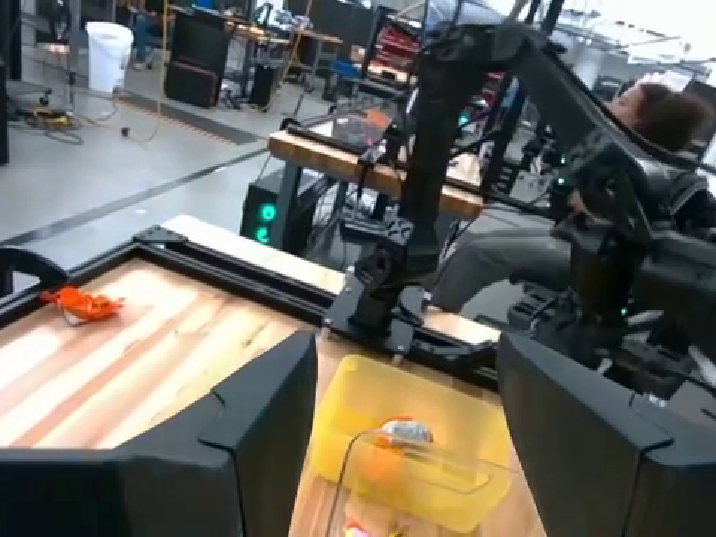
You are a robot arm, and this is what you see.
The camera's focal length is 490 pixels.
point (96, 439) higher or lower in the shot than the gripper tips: lower
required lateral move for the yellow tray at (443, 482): right
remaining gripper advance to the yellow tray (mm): 238
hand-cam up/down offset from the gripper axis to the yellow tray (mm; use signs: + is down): +262
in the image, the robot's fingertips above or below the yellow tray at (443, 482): above
